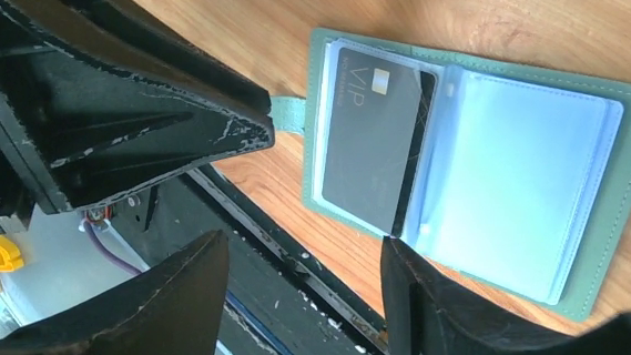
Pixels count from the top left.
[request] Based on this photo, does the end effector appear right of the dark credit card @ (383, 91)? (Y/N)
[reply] N.
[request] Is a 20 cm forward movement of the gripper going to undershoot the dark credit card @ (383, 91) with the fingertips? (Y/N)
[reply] N.
